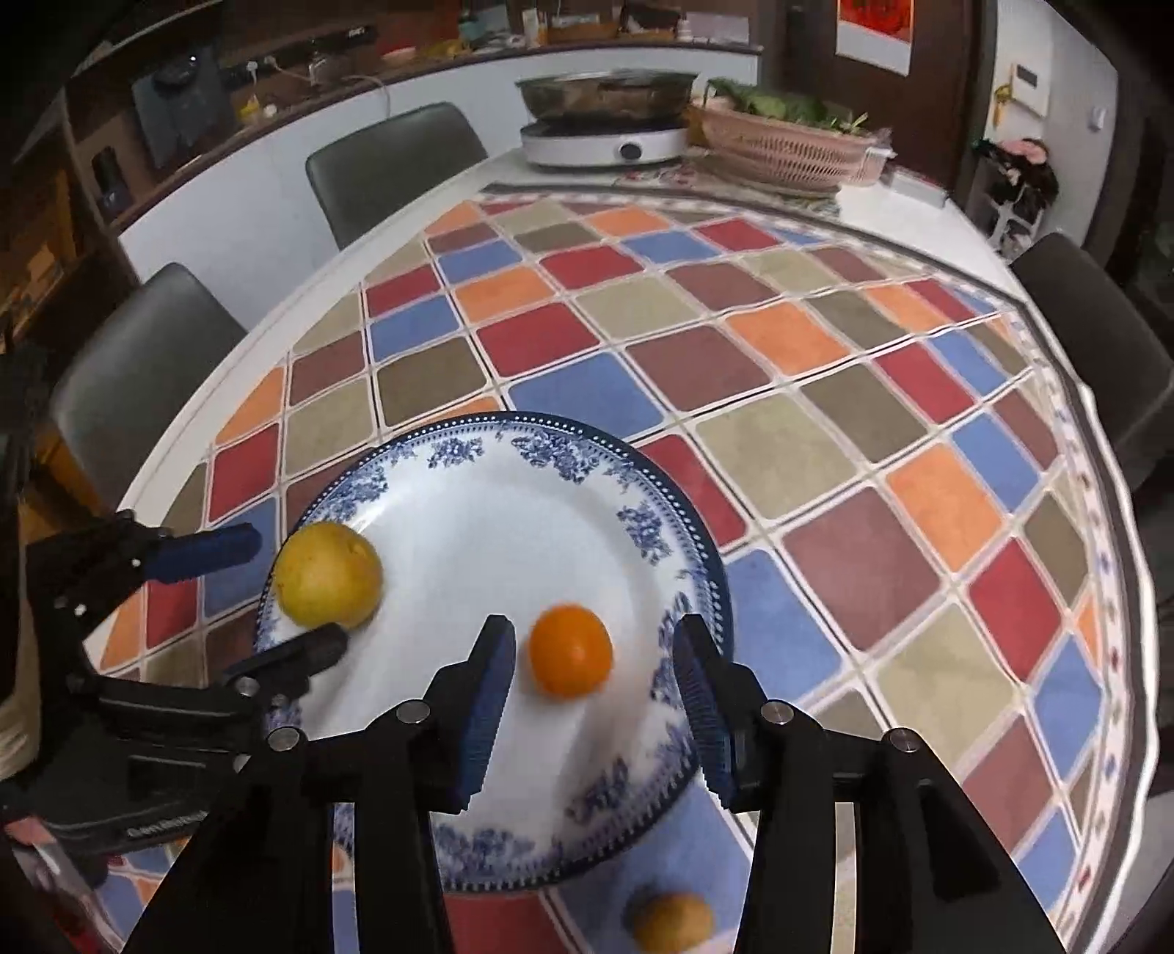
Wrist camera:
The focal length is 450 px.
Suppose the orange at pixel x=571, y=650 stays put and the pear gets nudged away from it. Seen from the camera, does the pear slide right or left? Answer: left
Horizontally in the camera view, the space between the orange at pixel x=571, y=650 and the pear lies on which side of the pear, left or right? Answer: right
